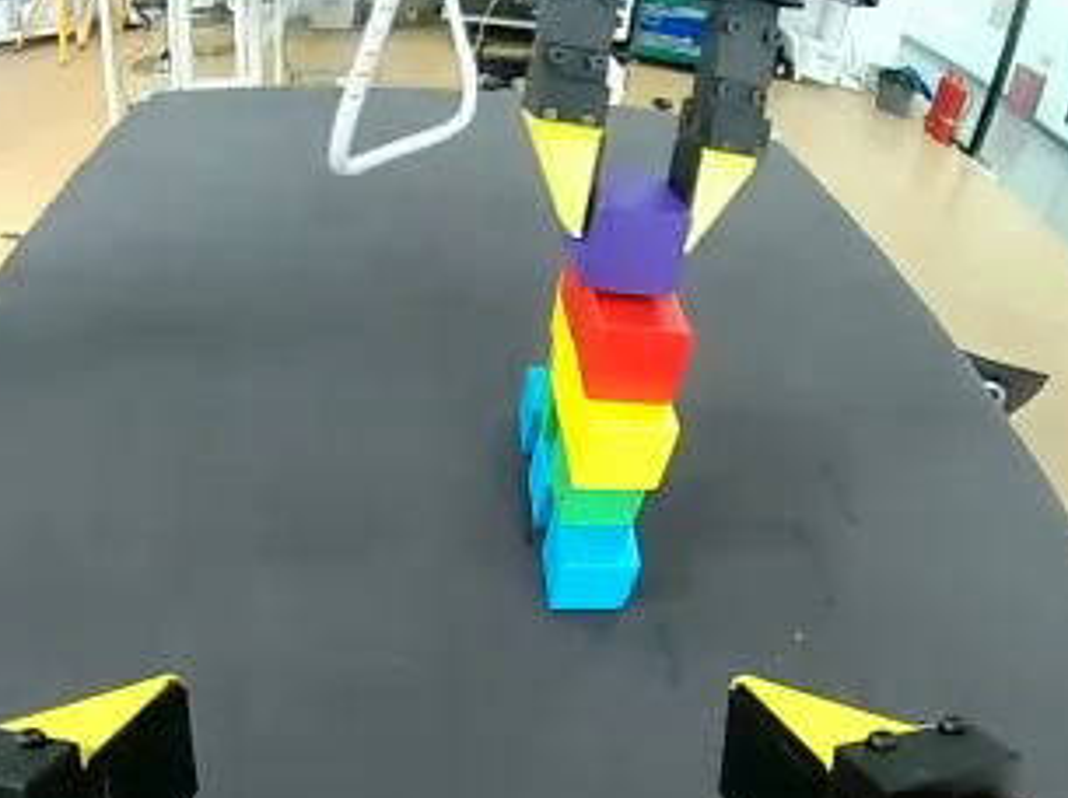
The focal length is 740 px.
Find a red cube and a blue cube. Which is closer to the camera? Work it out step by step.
Red cube: at (628, 341), depth: about 22.6 cm
Blue cube: at (590, 561), depth: about 26.9 cm
Comparison: 22.6 < 26.9
Closer: red cube
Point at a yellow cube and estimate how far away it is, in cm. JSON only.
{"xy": [614, 439], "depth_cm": 23.8}
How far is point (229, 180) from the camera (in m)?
0.521
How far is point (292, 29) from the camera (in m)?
3.475
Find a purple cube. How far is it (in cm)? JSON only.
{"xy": [628, 253], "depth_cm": 22.2}
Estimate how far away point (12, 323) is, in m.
0.375
